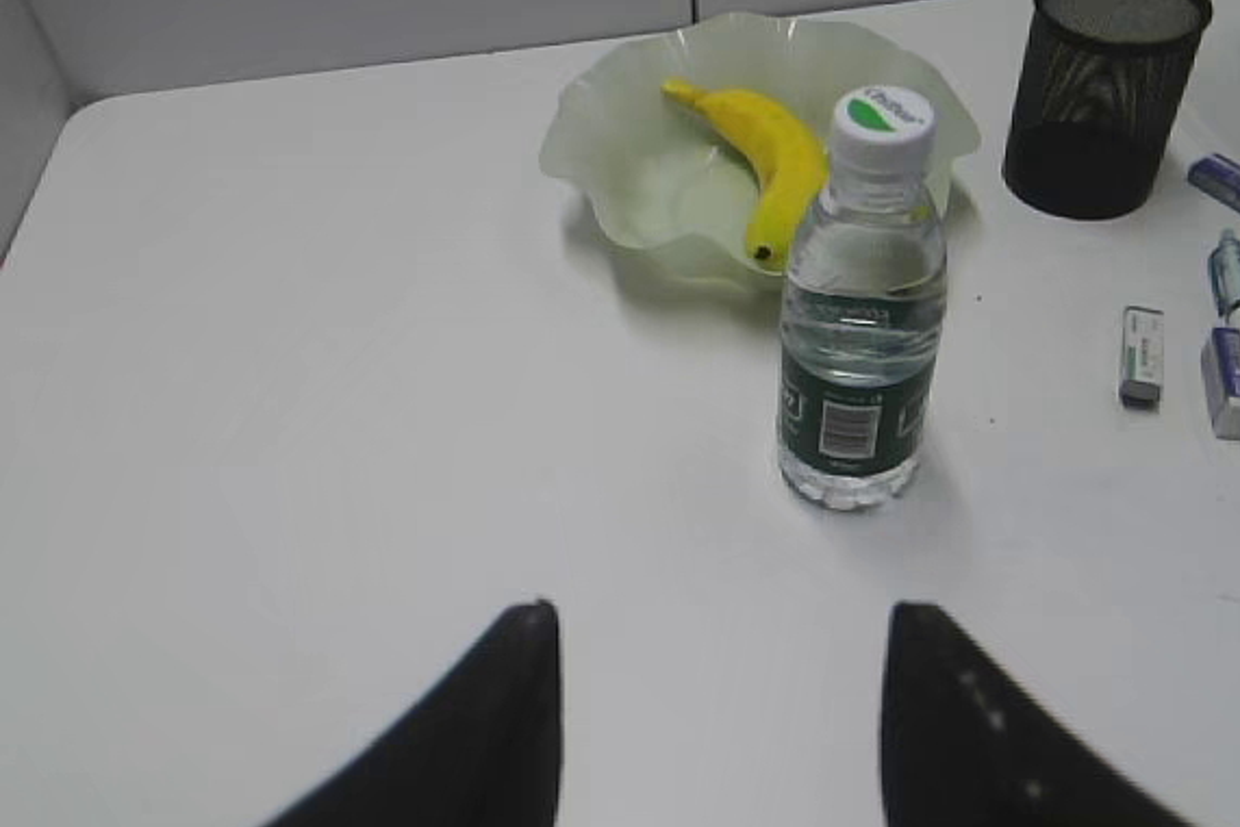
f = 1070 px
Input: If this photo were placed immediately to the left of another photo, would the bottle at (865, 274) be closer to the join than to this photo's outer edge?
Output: yes
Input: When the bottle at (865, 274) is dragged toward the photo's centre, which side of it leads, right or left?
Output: left
